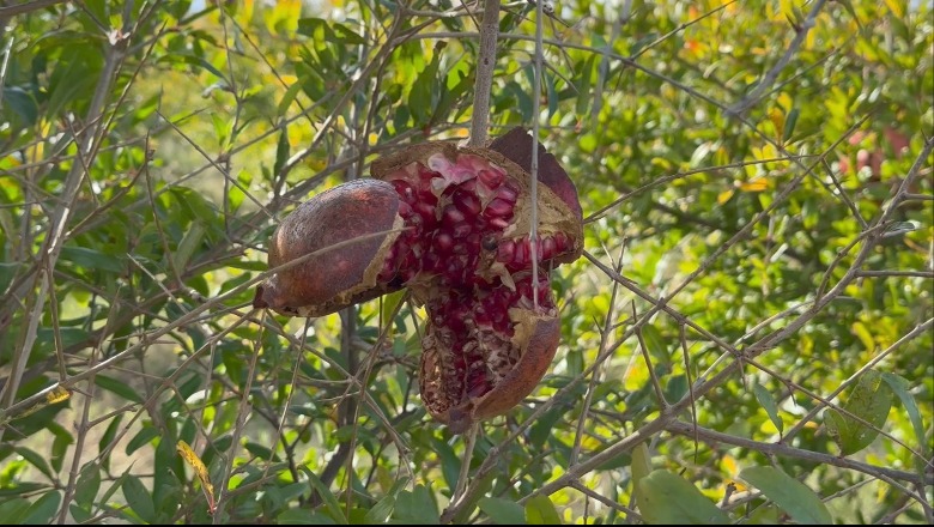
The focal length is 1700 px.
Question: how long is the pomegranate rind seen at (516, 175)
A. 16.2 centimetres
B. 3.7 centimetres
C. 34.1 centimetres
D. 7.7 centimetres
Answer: D

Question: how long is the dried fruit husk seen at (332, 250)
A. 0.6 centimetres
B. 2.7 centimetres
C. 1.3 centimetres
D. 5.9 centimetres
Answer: D

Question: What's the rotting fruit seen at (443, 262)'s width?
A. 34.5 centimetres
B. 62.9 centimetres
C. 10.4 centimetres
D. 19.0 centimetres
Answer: C

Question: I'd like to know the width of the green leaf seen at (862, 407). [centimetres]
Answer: 1.7 centimetres

